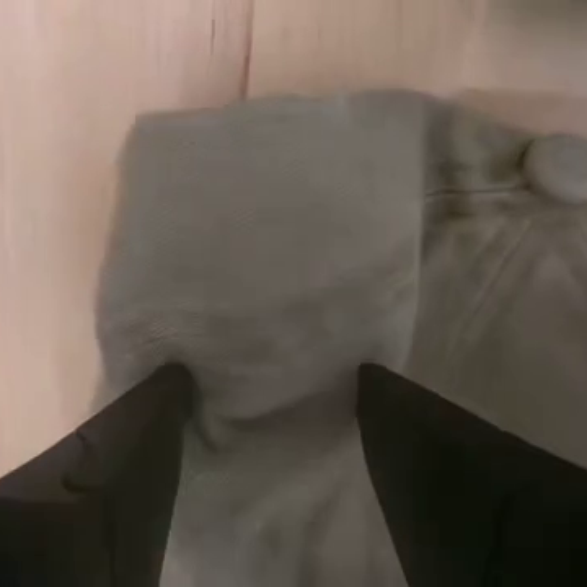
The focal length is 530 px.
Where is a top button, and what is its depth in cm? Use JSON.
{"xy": [564, 162], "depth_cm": 11.5}
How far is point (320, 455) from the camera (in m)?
0.123
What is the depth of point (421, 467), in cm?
7.9
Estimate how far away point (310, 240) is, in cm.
11.7
